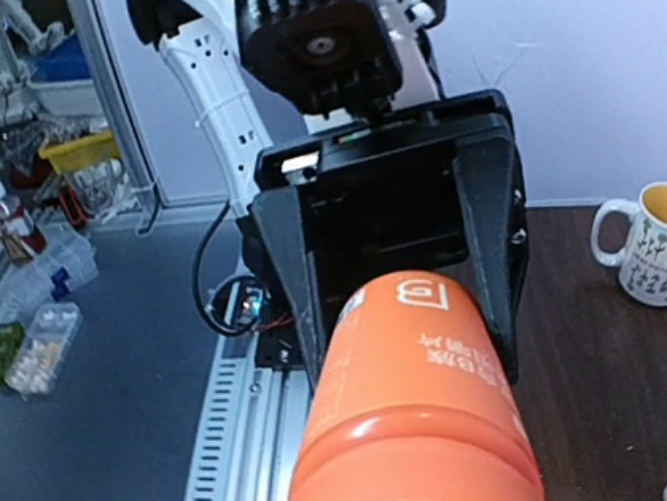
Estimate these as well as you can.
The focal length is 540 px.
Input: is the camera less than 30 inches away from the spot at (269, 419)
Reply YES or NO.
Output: YES
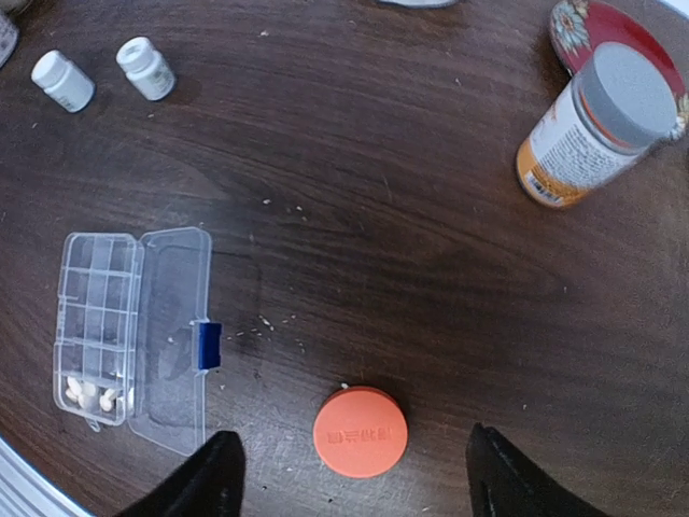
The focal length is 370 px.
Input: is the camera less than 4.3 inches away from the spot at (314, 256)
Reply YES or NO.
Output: NO
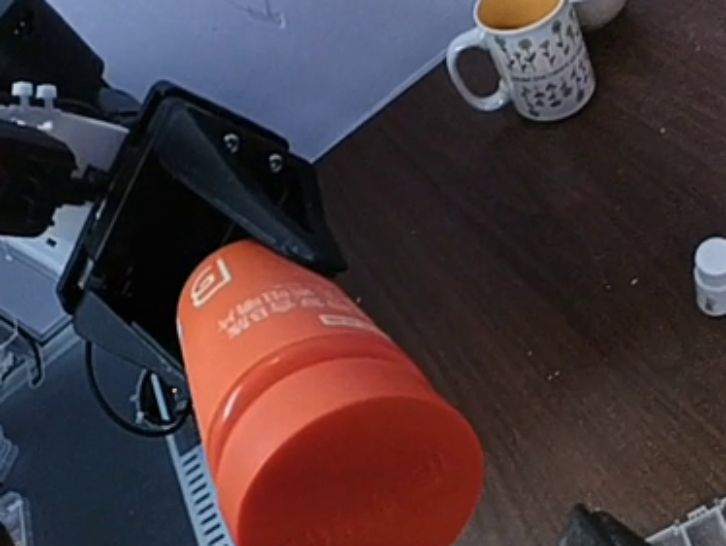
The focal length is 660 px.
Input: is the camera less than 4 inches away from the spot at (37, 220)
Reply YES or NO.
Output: NO
